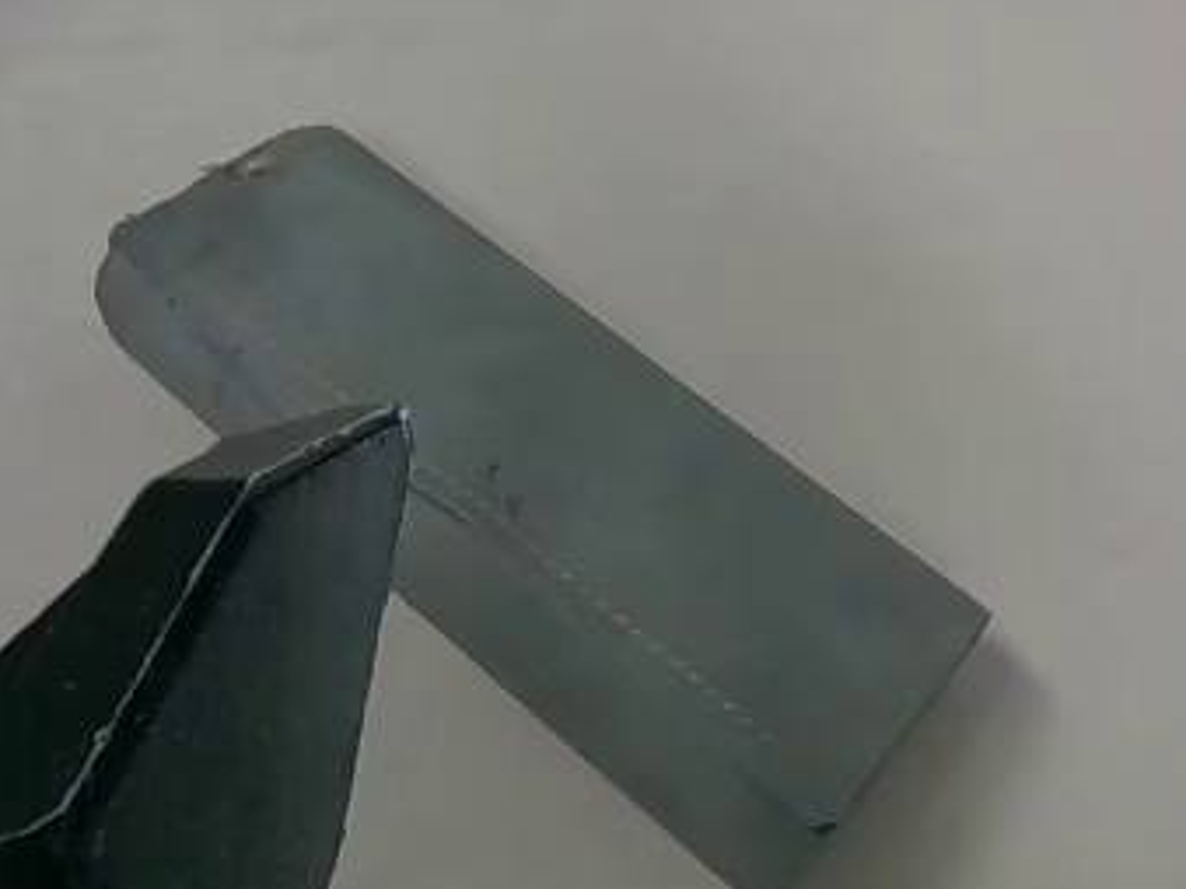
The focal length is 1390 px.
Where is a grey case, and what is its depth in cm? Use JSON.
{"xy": [729, 638], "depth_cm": 20.0}
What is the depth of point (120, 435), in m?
0.23
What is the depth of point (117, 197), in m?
0.26
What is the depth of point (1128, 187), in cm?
31.3
